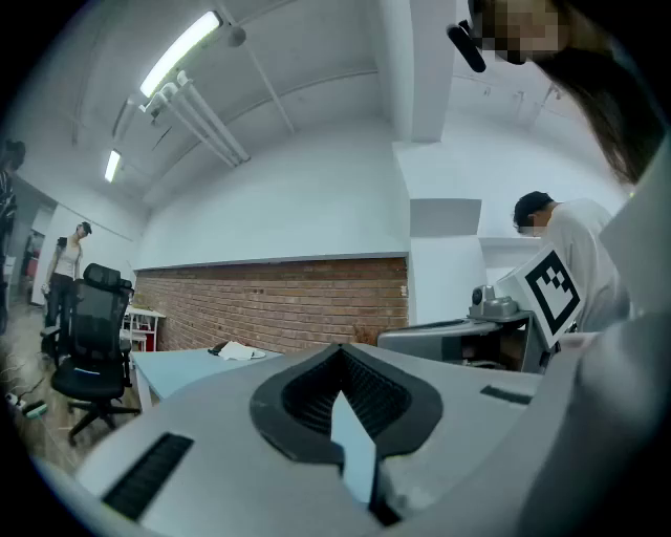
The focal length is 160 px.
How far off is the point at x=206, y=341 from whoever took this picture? Its depth is about 118.4 cm.
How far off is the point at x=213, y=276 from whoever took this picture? Its depth is about 136.9 cm.
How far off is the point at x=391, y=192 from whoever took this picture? Its depth is about 100.6 cm.
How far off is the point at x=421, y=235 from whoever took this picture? Its depth is about 81.0 cm.
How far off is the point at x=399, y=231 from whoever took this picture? Its depth is about 91.6 cm.
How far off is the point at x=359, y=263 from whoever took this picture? Its depth is about 105.8 cm.
